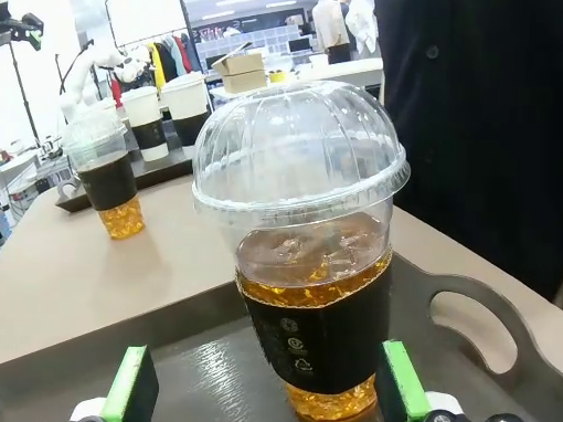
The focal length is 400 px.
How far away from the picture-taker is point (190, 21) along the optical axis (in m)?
4.761

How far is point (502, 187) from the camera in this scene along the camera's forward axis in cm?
39.9

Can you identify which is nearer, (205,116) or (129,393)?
(129,393)

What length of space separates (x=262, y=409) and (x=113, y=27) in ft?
16.703

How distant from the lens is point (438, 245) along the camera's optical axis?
0.370 m

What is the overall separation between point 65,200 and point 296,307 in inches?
26.21

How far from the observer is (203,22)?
16.054 ft

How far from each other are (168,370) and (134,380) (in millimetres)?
185

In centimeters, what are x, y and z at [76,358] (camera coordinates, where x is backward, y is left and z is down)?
(-27.6, 16.4, 11.6)

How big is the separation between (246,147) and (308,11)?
5974 millimetres

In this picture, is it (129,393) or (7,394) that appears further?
(7,394)

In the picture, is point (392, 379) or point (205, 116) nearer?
point (392, 379)

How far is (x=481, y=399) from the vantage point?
200 mm

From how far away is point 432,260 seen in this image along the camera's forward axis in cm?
35.0

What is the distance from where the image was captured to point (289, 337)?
167mm

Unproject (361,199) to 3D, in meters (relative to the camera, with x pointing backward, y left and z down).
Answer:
(-0.138, -0.028, -0.004)

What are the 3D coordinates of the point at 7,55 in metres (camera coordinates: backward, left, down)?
(-2.129, 1.848, -1.099)

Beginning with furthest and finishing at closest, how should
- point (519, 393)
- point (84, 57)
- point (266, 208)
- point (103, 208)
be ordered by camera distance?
1. point (84, 57)
2. point (103, 208)
3. point (519, 393)
4. point (266, 208)

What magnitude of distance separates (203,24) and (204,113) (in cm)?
480.1

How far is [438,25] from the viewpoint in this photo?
1.266ft

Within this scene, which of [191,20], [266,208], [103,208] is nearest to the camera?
[266,208]

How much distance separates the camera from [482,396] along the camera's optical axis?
0.202 m

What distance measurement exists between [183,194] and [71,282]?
0.255 m
